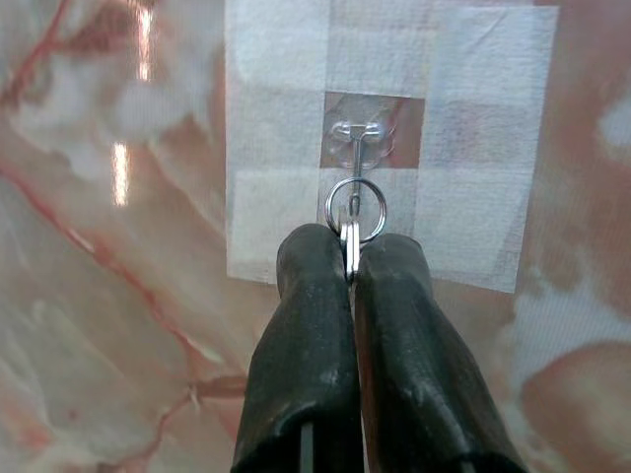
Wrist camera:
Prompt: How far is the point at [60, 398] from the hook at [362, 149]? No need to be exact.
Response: 18 centimeters

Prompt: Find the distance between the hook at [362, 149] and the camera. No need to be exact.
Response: 12 centimeters

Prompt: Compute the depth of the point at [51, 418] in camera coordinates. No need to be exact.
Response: 20 centimeters

